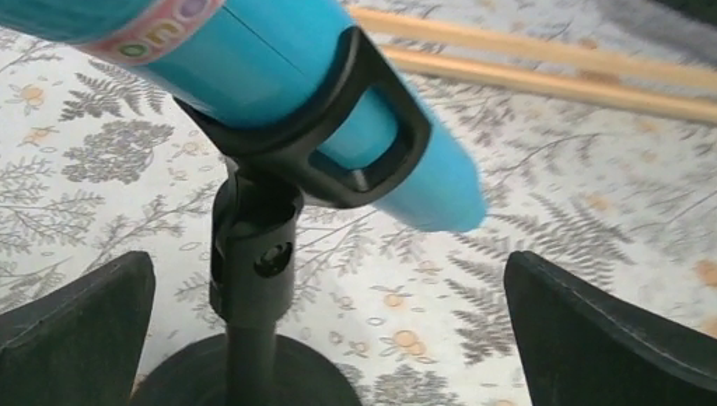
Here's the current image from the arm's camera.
<question>Quick one: point <609, 181> nearer the lens than point <307, 318>?</question>
<answer>No</answer>
<question>If you measured from the camera, would point <619, 343> or point <460, 107> be closer?</question>
<answer>Point <619, 343></answer>
<question>Find out if point <385, 137> is farther than 10 in from the camera</question>
<answer>No</answer>
<question>Estimate the camera's range to point <315, 371>.</question>
<answer>11.1 in</answer>
<question>Not the pixel distance, the real one: how far is point <460, 107> from point <370, 241>?</question>
<answer>6.3 in</answer>
<question>Length of the straight line joining point <609, 181> and point <385, 137>?</question>
<answer>13.6 in</answer>
<question>what is distance of point <370, 241> to the camera</question>
<answer>14.3 in</answer>
